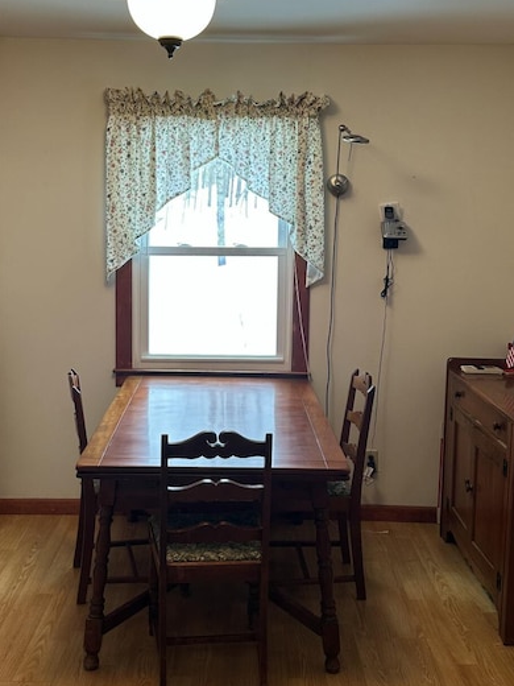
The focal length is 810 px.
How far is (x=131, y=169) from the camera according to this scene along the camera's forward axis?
4039 millimetres

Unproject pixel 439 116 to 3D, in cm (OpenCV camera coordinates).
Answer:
(93, -115, 409)

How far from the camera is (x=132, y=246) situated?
4101mm

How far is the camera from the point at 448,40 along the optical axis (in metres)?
3.94

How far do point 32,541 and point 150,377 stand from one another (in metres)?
0.99

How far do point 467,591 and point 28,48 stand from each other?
332cm

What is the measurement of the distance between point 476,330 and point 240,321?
48.6 inches

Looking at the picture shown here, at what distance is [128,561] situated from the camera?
3811 mm

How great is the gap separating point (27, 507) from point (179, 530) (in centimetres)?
193

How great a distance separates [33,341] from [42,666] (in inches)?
70.9

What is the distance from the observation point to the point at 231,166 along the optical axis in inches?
160

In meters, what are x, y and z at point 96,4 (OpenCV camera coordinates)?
(-0.67, -1.41, 3.29)

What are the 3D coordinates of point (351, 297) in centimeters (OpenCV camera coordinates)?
(49, -24, 422)

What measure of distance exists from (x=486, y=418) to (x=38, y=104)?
8.69 feet

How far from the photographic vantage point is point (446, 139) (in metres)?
4.11

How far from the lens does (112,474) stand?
9.01ft

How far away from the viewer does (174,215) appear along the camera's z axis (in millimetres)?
4141

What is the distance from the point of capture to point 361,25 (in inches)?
144
